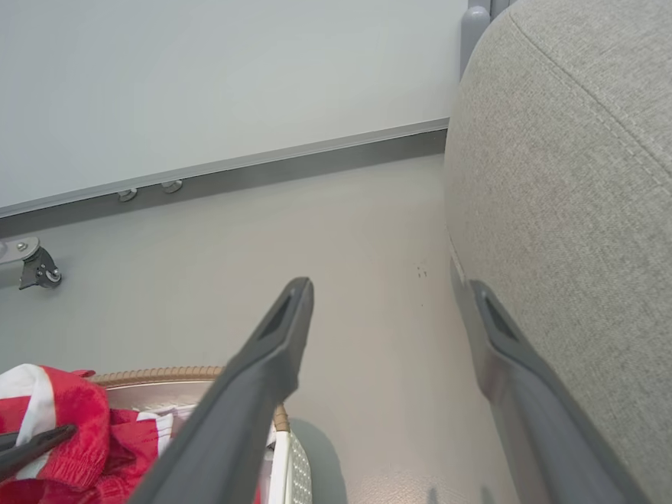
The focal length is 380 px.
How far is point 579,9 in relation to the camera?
210 mm

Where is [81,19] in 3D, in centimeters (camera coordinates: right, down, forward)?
(-32.1, -29.4, 49.6)

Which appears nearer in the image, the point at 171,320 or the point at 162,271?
the point at 171,320

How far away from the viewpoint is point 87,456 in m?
0.301

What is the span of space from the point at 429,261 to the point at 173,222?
18.25 inches

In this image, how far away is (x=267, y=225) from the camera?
645mm

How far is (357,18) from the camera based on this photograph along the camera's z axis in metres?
0.504

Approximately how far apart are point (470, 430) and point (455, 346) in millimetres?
95

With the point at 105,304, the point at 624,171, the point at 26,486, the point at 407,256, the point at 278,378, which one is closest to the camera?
the point at 278,378

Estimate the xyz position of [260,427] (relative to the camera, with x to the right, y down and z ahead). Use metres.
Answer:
(-0.014, 0.034, 0.073)

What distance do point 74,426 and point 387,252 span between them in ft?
1.307

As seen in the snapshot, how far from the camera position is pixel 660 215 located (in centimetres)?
13.1

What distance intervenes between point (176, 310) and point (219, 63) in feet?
1.171

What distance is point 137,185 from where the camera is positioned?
68.9cm

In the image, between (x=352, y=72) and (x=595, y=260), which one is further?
(x=352, y=72)

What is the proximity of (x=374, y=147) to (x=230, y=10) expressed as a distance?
0.327 meters

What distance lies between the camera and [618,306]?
140mm

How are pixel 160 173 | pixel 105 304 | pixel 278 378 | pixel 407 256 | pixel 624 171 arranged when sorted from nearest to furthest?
pixel 278 378 → pixel 624 171 → pixel 407 256 → pixel 105 304 → pixel 160 173

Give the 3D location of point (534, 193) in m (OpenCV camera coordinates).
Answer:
(0.108, -0.032, 0.194)

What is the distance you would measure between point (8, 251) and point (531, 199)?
765mm

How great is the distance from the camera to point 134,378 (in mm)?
339

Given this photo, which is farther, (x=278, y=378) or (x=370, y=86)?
(x=370, y=86)

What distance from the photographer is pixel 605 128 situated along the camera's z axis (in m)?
0.162
